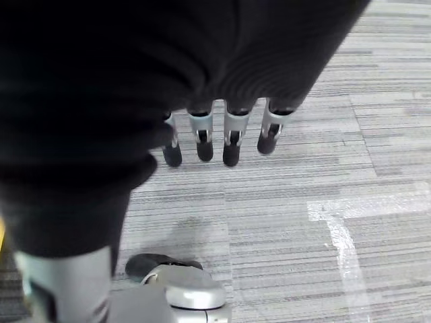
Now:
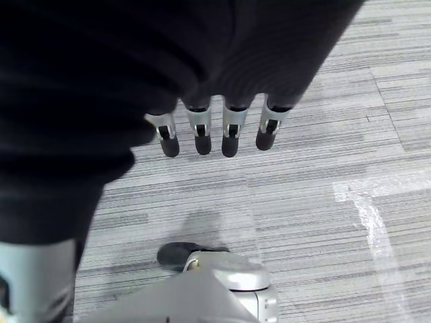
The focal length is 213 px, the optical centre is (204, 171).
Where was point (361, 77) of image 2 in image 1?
[339, 102]
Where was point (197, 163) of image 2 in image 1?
[177, 174]
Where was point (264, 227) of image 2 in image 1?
[238, 243]
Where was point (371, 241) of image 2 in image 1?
[341, 261]
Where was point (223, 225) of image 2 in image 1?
[197, 238]
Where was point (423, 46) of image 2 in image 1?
[401, 78]
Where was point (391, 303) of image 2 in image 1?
out of view
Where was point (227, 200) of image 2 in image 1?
[203, 213]
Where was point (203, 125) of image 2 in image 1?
moved
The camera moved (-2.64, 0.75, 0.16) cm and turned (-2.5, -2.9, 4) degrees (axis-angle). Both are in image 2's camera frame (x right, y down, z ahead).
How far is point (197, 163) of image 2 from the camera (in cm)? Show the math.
In image 1: (177, 174)
Lens distortion: small
Without the rotation = (177, 174) rotated by (2.5, 2.9, -4) degrees = (188, 166)
Shift in x = 188 - 197 = -9 px, too small to triangulate
Depth ~ 59.8 cm
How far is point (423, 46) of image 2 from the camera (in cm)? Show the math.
In image 1: (401, 78)
Lens distortion: too large to triangulate
Depth ~ 63.2 cm
